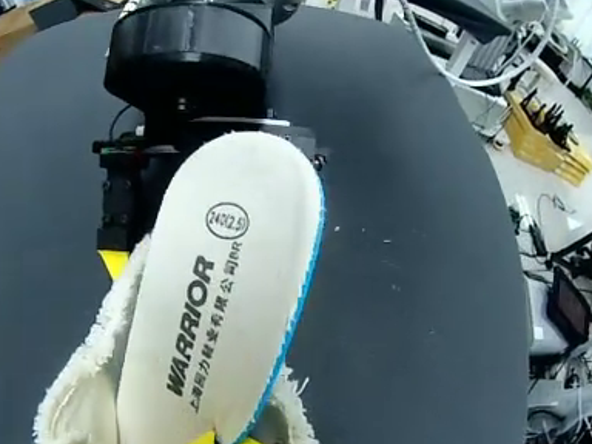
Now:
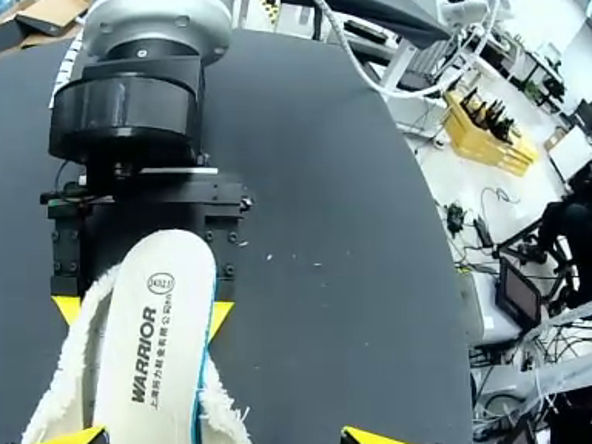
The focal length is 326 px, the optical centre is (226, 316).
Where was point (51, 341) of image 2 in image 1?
[93, 305]
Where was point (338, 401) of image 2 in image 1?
[398, 399]
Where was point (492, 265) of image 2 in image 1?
[545, 274]
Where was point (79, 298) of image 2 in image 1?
[127, 252]
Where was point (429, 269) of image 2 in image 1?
[498, 265]
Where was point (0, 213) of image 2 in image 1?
[49, 172]
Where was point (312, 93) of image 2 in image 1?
[380, 72]
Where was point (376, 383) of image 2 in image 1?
[439, 381]
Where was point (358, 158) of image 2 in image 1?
[429, 141]
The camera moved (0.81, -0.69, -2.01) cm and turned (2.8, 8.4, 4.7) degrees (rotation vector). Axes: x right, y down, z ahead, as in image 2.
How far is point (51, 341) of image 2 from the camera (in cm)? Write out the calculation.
In image 1: (93, 305)
Lens distortion: too large to triangulate
Depth: about 21.0 cm
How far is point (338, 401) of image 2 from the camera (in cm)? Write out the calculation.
In image 1: (398, 399)
Lens distortion: too large to triangulate
Depth: about 21.8 cm
